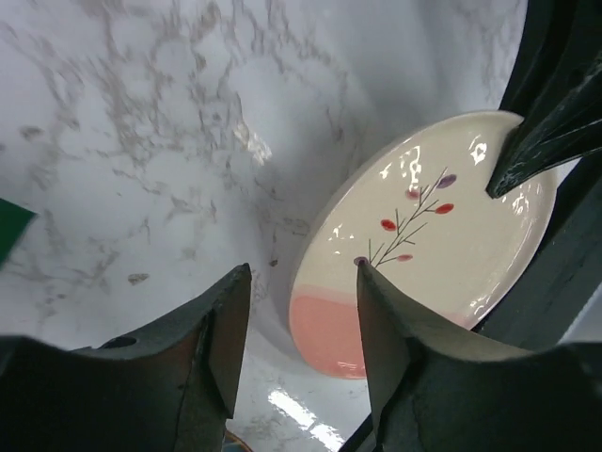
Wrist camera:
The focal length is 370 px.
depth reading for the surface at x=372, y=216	213 mm
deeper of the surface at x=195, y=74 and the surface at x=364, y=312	the surface at x=195, y=74
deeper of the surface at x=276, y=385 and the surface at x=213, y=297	the surface at x=276, y=385
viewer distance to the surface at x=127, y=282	207 mm
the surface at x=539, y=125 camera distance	197 mm
